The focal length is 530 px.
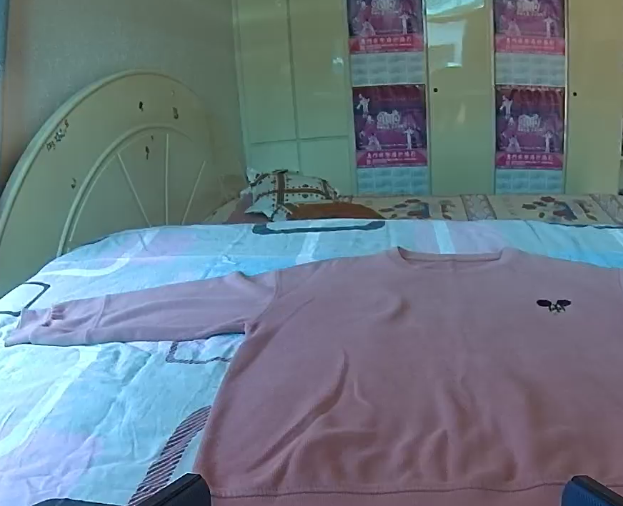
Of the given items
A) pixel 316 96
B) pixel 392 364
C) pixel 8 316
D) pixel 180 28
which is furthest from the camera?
pixel 316 96

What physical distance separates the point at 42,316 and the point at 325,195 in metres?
1.473

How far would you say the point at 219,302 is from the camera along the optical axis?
2.402 ft

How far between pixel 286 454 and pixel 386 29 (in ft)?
7.822

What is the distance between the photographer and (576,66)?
7.285ft

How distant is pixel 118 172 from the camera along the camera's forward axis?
1710mm

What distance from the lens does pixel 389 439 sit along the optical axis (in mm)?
426

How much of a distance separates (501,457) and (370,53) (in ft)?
7.849

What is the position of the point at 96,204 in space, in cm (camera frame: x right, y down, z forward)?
(-68.5, -17.3, 160.8)

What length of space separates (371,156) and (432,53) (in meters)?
0.608

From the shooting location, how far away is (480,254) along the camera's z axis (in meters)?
0.793

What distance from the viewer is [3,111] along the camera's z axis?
3.935 feet

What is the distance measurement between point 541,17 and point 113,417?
2455 mm

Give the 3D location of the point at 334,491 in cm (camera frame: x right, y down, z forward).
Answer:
(1.4, 17.8, 37.4)

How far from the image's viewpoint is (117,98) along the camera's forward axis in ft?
5.495

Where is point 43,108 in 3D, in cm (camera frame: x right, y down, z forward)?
(-78.3, -44.4, 138.3)

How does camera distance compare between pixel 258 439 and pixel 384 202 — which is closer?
pixel 258 439

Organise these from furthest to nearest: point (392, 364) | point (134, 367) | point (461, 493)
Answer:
1. point (134, 367)
2. point (392, 364)
3. point (461, 493)

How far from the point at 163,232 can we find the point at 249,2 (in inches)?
73.39

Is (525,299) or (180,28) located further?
(180,28)

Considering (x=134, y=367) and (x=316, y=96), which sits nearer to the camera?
(x=134, y=367)

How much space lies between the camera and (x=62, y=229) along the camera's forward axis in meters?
1.453

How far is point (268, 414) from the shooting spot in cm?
47.8
